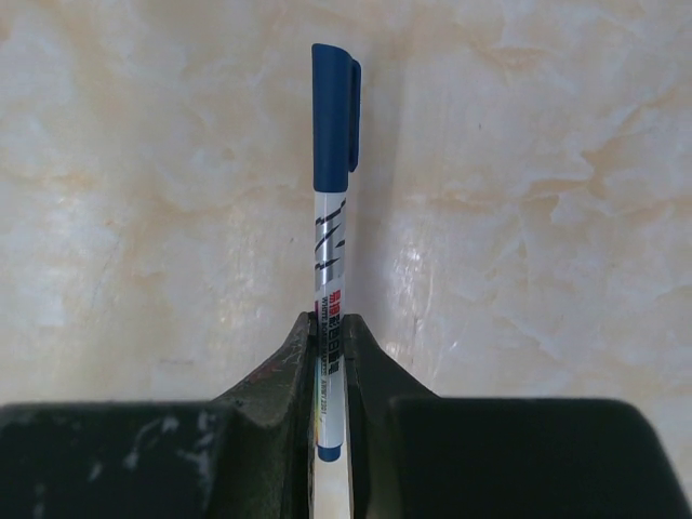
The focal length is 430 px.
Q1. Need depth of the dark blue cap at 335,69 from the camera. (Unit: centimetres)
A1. 11.7

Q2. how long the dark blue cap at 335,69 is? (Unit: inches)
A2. 1.6

